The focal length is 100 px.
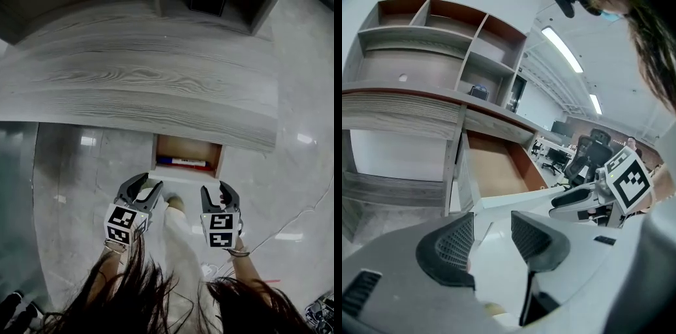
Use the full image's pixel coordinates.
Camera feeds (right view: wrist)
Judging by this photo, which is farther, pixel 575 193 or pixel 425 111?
pixel 575 193

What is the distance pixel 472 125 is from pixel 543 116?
4.589 meters

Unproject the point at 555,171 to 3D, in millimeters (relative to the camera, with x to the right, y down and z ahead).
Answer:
(1416, 149, 2915)

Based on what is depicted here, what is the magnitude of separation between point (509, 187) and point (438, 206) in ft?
1.261

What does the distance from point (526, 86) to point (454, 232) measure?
424.6cm

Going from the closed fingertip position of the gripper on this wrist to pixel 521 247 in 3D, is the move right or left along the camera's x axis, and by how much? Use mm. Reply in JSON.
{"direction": "right", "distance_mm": 26}

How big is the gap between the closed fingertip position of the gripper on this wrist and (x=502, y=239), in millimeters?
716

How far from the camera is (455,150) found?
0.613 ft

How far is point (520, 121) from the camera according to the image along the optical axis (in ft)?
0.615

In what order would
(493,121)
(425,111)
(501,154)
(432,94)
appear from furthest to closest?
(501,154) → (493,121) → (425,111) → (432,94)

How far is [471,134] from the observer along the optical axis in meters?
0.287

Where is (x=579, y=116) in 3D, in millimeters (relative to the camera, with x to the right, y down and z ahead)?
(3569, -2464, 4196)

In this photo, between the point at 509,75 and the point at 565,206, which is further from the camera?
the point at 509,75

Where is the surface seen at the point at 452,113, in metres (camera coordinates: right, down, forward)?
(-0.100, -0.100, 0.148)

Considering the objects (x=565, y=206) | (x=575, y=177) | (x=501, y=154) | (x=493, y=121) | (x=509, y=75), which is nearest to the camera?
(x=565, y=206)

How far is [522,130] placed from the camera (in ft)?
0.861

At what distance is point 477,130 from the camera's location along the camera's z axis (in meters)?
0.214

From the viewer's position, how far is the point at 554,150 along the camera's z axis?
2661 millimetres

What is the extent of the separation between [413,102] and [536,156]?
3494mm

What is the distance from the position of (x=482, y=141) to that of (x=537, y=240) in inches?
11.67

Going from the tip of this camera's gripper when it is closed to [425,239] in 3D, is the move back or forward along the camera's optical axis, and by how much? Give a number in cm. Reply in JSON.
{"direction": "back", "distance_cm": 6.5}

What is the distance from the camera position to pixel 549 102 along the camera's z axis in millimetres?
3766

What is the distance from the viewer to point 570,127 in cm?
207.4

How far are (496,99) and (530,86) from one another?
3.732m

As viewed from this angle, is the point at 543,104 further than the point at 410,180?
Yes

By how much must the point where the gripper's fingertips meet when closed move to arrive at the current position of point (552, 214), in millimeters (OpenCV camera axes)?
(98, 41, 72)

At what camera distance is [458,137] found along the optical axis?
0.177 m
